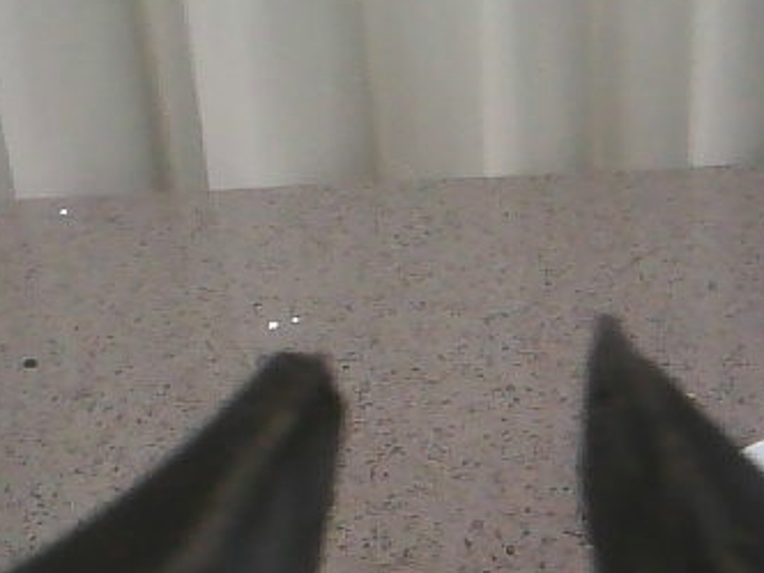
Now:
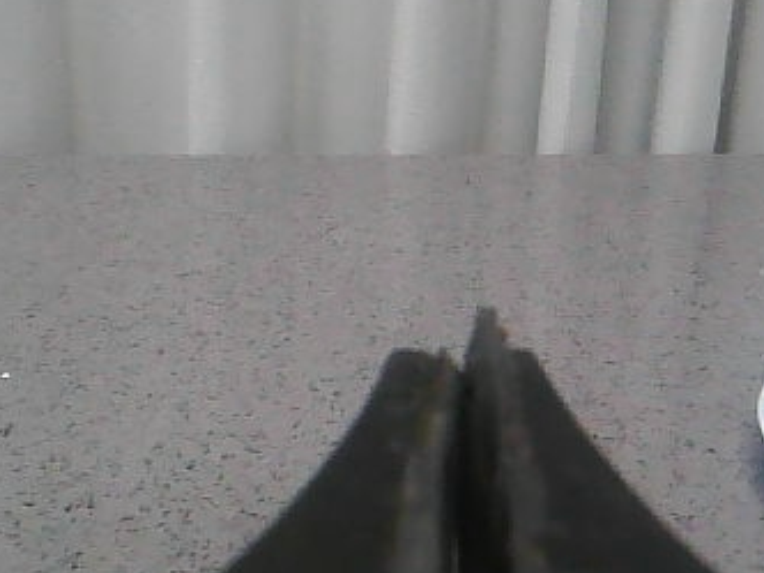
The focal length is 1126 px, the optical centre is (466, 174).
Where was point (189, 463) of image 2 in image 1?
[509, 548]
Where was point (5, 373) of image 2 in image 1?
hidden
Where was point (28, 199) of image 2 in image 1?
[337, 232]
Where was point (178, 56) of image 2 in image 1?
[472, 78]
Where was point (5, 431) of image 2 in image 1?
hidden
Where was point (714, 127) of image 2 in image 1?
out of view
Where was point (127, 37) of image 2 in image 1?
[422, 62]
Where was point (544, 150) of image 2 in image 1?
out of view
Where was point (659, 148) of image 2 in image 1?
out of view
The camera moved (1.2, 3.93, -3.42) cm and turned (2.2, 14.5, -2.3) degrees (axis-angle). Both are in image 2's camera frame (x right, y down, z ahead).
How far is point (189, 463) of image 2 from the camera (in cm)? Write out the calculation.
Match in image 1: (509, 548)
Lens distortion: small
With the camera's turn undone = (509, 548) rotated by (-2.2, -14.5, 2.3) degrees = (202, 602)
Shift in y = 602 - 463 = 139 px
Pixels from centre = 602 - 174 = 428 px
Depth = (focal length * move down - pixels from centre * move ahead) / shift = (1126 * 3.93 - 428 * (-3.42)) / 139 = (4425.18 - (-1463.76)) / 139 = 5888.94 / 139 = 42.4 cm
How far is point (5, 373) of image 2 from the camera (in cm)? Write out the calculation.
Match in image 1: hidden, so can't triangulate
Depth ~ 47.7 cm
